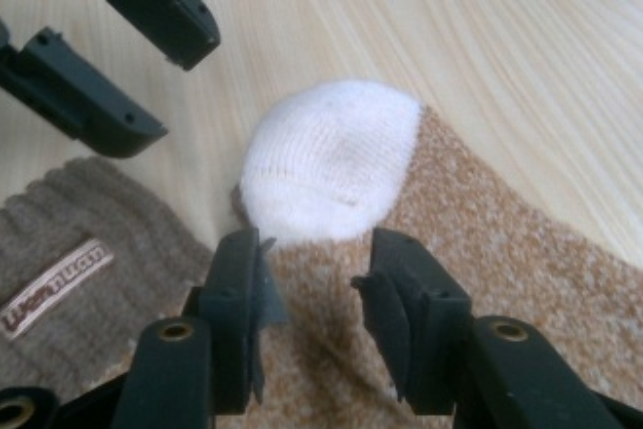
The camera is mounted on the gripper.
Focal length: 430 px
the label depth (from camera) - 5.5 inches
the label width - 0.4 inches
